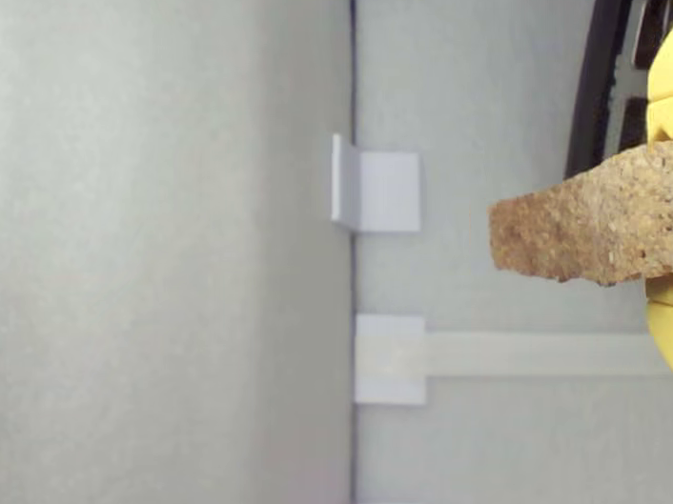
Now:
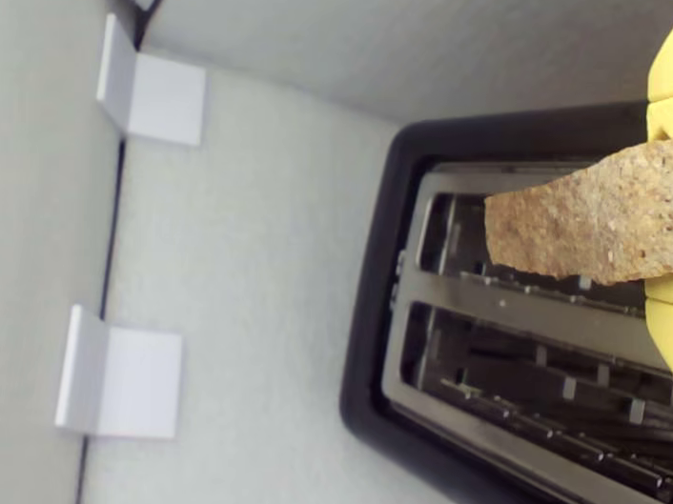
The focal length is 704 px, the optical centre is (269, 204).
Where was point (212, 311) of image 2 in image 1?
[444, 134]
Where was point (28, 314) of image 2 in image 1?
[304, 143]
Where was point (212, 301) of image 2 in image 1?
[444, 126]
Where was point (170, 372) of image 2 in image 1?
[414, 185]
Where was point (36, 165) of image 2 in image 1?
[294, 27]
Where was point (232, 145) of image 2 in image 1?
out of view
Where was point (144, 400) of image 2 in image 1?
[396, 208]
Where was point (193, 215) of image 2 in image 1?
[419, 54]
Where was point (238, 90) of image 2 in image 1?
out of view
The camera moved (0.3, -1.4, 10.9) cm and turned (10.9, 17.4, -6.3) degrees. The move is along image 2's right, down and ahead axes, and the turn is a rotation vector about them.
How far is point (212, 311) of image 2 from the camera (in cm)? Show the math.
Match in image 1: (444, 134)
Lens distortion: small
Corrected for the turn = (444, 134) rotated by (-10.9, -17.4, 6.3) degrees = (226, 277)
Shift in y = 277 − 311 = -34 px
Pixels from centre = 277 − 204 = 73 px
Depth = (focal length × move down − pixels from centre × move ahead) / shift = (704 × (-1.4) − 73 × 10.9) / (-34) = (-985.6 − 795.7) / (-34) = -1781.3 / (-34) = 52.4 cm
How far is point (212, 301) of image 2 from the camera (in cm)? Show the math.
Match in image 1: (444, 126)
Lens distortion: small
Corrected for the turn = (444, 126) rotated by (-10.9, -17.4, 6.3) degrees = (226, 269)
Shift in y = 269 − 301 = -32 px
Pixels from centre = 269 − 204 = 65 px
Depth = (focal length × move down − pixels from centre × move ahead) / shift = (704 × (-1.4) − 65 × 10.9) / (-32) = (-985.6 − 708.5) / (-32) = -1694.1 / (-32) = 52.9 cm
